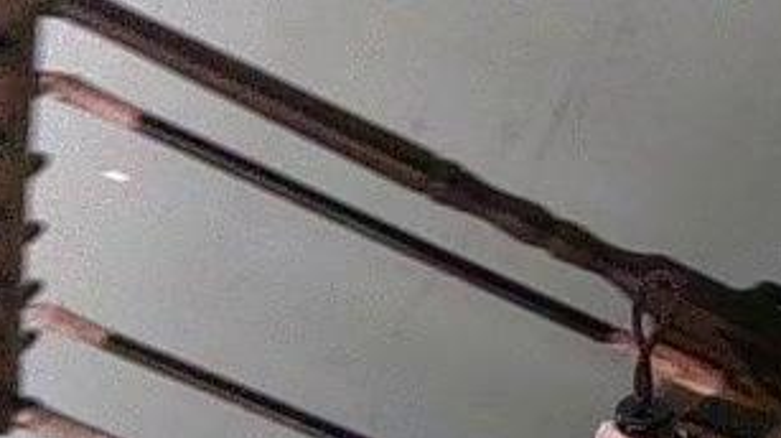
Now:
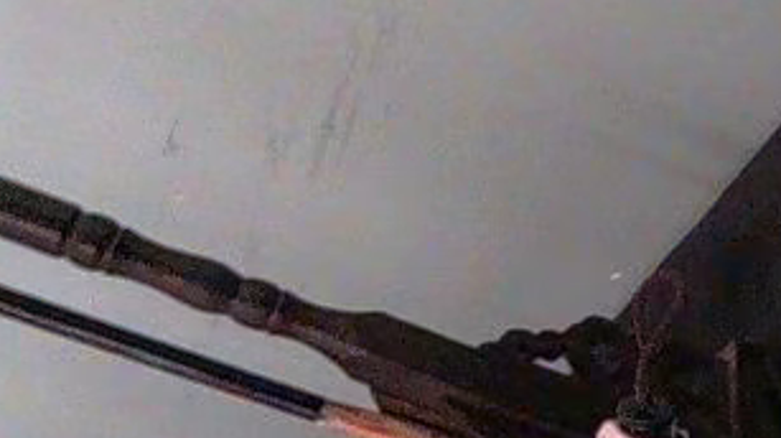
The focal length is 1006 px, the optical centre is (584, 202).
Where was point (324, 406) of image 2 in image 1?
[610, 330]
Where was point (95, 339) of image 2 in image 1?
[437, 264]
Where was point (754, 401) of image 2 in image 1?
out of view
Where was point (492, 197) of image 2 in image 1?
[697, 183]
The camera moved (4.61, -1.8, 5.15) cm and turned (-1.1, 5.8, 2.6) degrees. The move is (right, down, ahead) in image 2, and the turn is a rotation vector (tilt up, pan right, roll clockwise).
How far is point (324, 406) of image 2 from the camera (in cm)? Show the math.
Match in image 1: (610, 330)
Lens distortion: small
Without the rotation = (610, 330) rotated by (1.1, -5.8, -2.6) degrees = (513, 312)
Parallax in x = 513 - 324 = 189 px
Pixels from centre = 513 - 584 = -71 px
Depth = (focal length · move right - pixels from centre · move ahead) / parallax = (1006 · 4.61 - (-71) · 5.15) / 189 = (4637.66 - (-365.65)) / 189 = 5003.31 / 189 = 26.5 cm
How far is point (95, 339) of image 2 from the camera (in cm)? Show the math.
Match in image 1: (437, 264)
Lens distortion: small
Without the rotation = (437, 264) rotated by (1.1, -5.8, -2.6) degrees = (334, 255)
Parallax in x = 334 - 95 = 239 px
Pixels from centre = 334 - 584 = -250 px
Depth = (focal length · move right - pixels from centre · move ahead) / parallax = (1006 · 4.61 - (-250) · 5.15) / 239 = (4637.66 - (-1287.5)) / 239 = 5925.16 / 239 = 24.8 cm
